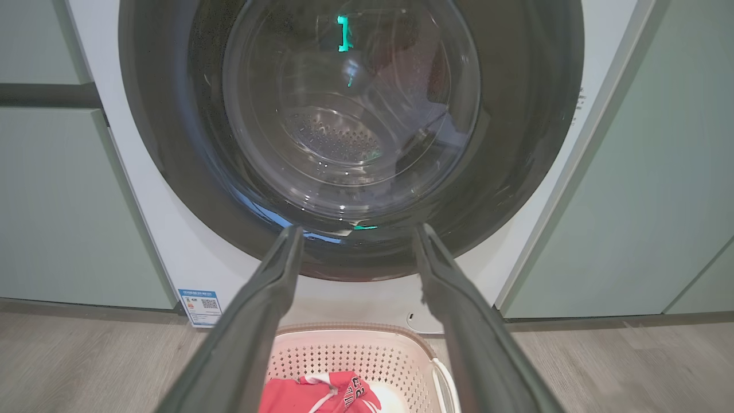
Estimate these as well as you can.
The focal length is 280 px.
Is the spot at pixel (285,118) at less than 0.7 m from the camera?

Yes

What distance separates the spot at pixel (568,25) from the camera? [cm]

Looks like 26.2 cm.

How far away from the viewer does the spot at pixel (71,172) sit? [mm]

377 mm from the camera.

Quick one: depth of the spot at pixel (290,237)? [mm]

Roughly 100 mm.

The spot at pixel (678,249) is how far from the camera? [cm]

Its depth is about 50.9 cm.

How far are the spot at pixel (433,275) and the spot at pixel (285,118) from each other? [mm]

Best guess: 337 mm.

